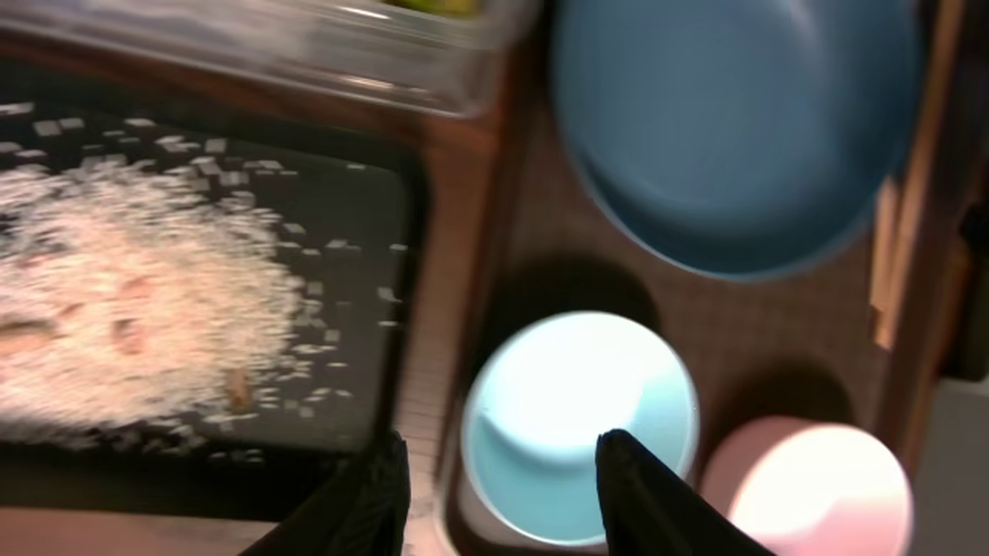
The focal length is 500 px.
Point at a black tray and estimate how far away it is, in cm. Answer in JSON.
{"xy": [351, 193], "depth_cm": 26.5}
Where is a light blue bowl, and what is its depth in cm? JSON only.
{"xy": [584, 377], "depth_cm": 29.4}
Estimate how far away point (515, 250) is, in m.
0.284
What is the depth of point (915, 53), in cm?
26.1
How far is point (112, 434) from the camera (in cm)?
25.3
